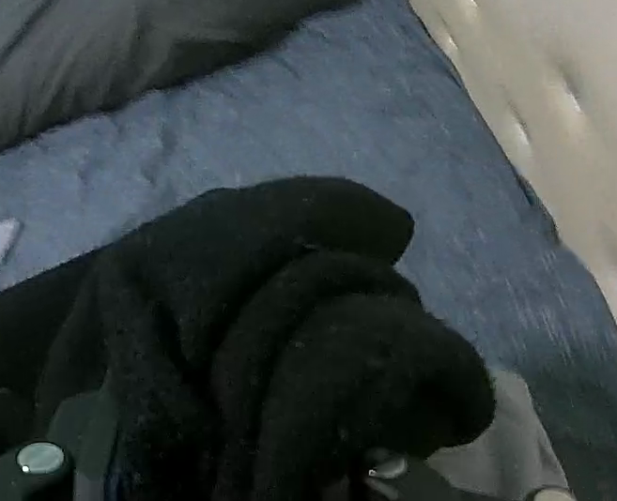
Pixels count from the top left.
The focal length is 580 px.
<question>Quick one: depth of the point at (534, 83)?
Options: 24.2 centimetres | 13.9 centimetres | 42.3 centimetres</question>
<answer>42.3 centimetres</answer>
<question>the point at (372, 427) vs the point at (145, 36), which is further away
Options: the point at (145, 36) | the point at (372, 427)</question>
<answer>the point at (145, 36)</answer>
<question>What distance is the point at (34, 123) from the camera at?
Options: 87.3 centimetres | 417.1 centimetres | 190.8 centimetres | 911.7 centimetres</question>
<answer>87.3 centimetres</answer>
